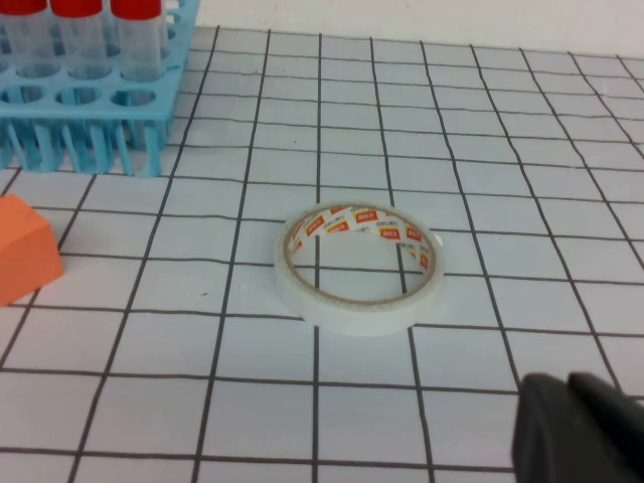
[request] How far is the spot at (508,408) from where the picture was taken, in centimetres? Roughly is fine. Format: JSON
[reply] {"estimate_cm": 28}
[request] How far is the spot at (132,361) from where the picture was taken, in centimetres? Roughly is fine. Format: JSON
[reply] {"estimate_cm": 28}
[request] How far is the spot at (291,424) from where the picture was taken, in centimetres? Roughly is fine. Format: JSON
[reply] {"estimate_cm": 26}
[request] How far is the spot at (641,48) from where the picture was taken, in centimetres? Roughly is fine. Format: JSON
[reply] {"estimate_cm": 57}
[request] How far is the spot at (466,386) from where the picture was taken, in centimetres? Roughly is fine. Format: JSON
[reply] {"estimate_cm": 29}
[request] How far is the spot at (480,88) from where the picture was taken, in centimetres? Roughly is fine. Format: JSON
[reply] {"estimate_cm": 50}
